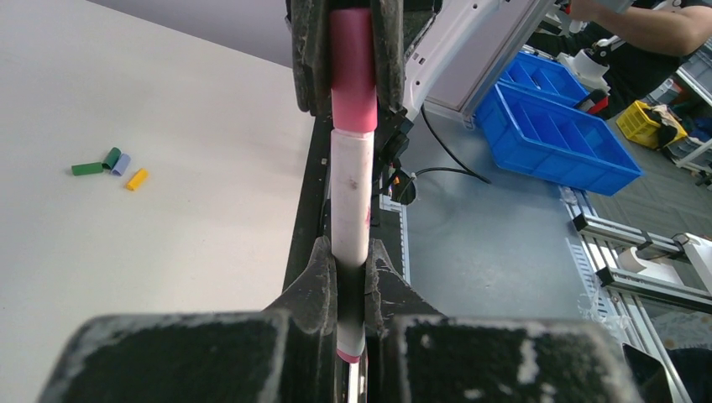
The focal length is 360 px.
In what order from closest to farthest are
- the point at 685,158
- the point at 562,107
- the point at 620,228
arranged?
1. the point at 620,228
2. the point at 562,107
3. the point at 685,158

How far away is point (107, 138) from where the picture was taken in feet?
1.558

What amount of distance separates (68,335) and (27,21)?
52.2 cm

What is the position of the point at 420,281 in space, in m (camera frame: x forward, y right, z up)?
(0.506, 0.087, -0.110)

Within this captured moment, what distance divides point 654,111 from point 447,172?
3.866m

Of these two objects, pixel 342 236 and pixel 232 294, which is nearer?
pixel 342 236

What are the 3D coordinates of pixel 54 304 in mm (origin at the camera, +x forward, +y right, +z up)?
(343, -291, -97)

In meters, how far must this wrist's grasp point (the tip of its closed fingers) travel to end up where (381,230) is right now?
0.389

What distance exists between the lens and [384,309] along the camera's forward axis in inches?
3.08

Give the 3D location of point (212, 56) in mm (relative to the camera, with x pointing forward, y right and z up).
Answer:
(659, -267, 269)

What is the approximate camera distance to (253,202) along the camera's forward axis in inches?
19.52

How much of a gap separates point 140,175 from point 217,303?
0.644ft

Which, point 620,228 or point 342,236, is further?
point 620,228

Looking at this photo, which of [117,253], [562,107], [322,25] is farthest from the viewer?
[562,107]

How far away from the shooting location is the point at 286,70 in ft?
2.340

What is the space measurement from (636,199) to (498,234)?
2.849 meters

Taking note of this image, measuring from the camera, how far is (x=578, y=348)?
33mm

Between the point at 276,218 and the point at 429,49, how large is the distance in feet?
0.964

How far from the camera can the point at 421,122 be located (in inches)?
30.08

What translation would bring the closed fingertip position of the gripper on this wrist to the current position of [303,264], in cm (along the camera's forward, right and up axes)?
(31.9, -6.9, -6.1)

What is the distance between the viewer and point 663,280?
2.304 ft

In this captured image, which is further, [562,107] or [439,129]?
[562,107]

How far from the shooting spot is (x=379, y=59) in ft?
0.271

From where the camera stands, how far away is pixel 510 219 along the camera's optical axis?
2.191ft

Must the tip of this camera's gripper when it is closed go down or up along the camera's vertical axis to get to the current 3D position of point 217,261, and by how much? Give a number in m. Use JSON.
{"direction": "down", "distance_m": 0.052}

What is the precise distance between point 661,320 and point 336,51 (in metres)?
0.875

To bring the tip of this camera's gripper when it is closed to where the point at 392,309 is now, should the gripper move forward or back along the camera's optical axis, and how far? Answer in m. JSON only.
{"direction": "back", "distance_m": 0.071}
